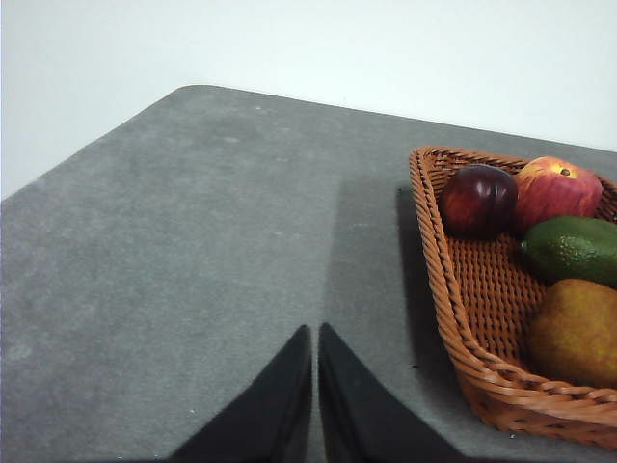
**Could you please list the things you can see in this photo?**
I can see a brown woven basket holding a dark purple fruit, a red and yellow fruit, a green fruit or vegetable and a golden-brown fruit, all on a grey surface, with dark gripper fingers at the bottom edge.

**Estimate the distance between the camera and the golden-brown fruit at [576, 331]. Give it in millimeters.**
around 243 millimeters

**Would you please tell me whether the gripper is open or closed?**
The gripper looks closed or very nearly closed, as its two dark fingertips are almost touching.

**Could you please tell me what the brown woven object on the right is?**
It is a basket.

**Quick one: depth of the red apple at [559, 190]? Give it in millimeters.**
around 354 millimeters

